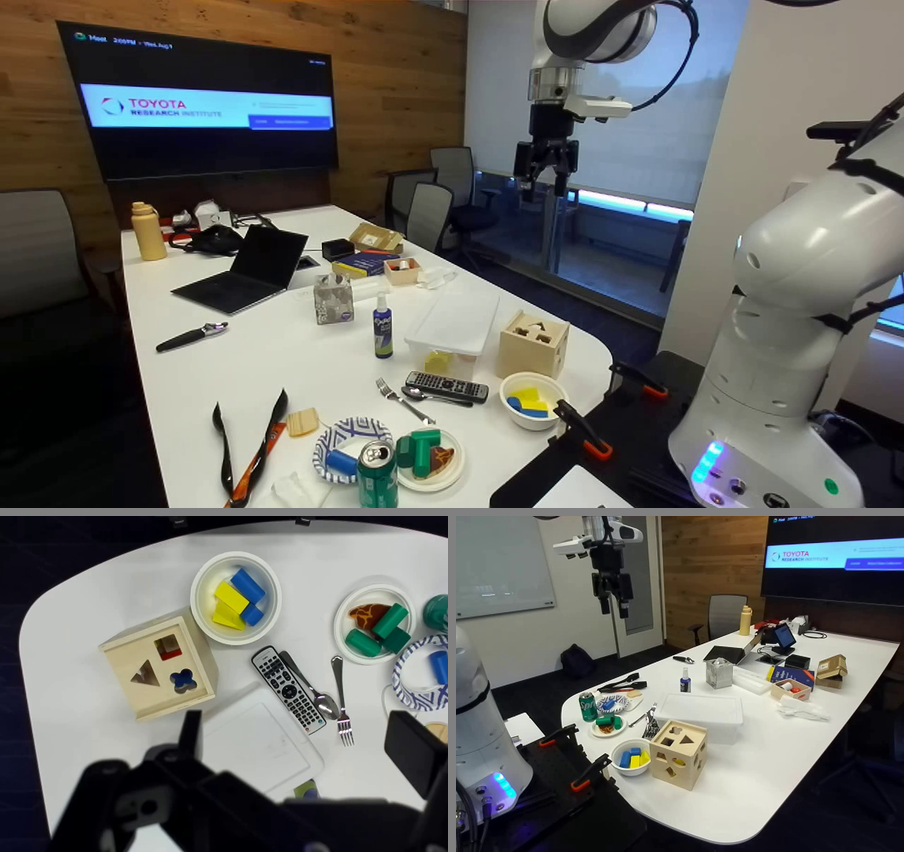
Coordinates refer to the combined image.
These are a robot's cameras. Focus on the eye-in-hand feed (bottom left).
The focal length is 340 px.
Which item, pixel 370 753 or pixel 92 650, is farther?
pixel 370 753

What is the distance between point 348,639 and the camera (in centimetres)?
63.7

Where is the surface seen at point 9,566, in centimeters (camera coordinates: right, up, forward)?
(-89.5, 49.0, 144.8)

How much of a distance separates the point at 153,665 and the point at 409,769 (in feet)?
1.467

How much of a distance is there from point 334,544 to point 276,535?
4.08 inches

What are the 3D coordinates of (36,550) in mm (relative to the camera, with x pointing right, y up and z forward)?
(-771, 550, 1423)

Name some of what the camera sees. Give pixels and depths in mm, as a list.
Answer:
- bottle [308,791]: 721 mm
- white plate [341,626]: 638 mm

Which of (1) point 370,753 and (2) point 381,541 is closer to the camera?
(2) point 381,541

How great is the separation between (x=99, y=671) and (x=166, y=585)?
0.218 metres

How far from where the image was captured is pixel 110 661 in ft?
1.758

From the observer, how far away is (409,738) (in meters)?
0.138

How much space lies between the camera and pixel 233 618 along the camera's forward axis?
2.046ft

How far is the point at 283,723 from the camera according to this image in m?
0.590

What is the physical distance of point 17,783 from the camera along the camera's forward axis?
180.8 cm

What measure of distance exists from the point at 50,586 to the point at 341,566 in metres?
1.292

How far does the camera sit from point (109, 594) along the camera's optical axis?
0.634 meters

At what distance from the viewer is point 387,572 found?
2.023ft

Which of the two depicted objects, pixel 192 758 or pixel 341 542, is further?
pixel 341 542
